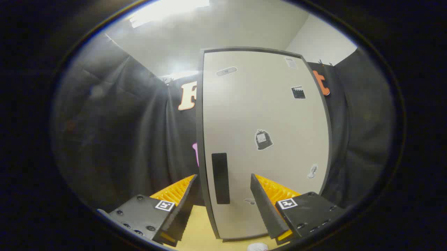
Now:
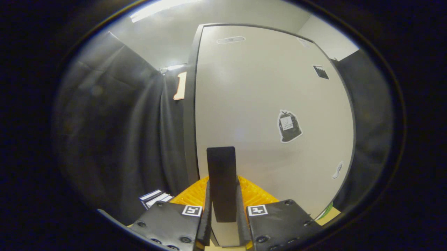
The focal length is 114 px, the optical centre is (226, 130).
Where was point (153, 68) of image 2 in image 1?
[158, 79]
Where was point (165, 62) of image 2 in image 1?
[168, 69]
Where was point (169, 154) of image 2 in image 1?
[175, 159]
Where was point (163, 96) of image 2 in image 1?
[168, 105]
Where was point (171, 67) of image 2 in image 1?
[173, 74]
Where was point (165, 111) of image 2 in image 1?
[170, 120]
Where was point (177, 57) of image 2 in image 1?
[179, 67]
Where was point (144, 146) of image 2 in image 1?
[152, 152]
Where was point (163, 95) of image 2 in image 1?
[168, 104]
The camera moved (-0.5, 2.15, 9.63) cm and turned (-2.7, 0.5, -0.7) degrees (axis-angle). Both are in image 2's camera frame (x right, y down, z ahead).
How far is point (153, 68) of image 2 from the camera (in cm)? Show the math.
In image 1: (158, 79)
Lens distortion: too large to triangulate
Depth by eye: about 71.8 cm
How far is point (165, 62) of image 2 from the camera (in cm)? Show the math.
In image 1: (168, 69)
Lens distortion: too large to triangulate
Depth by eye: about 93.5 cm
